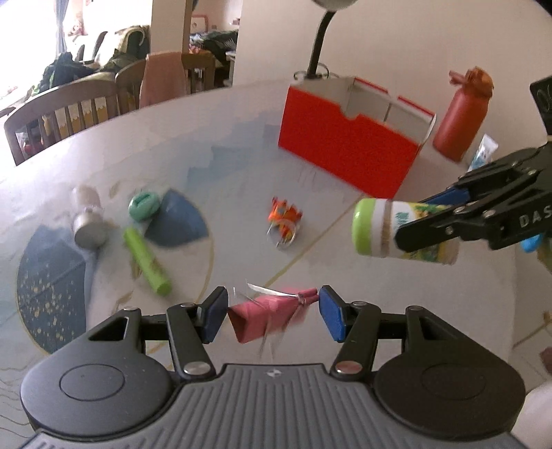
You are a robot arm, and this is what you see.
depth to the red binder clip at (266, 314): 13.6 centimeters
estimated 3D distance, the point at (302, 371) to the red binder clip at (266, 314): 8.1 centimeters
closer one (the point at (345, 57), the point at (70, 244)): the point at (70, 244)
the point at (363, 70) camera distance: 73.3 centimeters
the point at (376, 117) vs the point at (302, 371) nearer camera: the point at (302, 371)
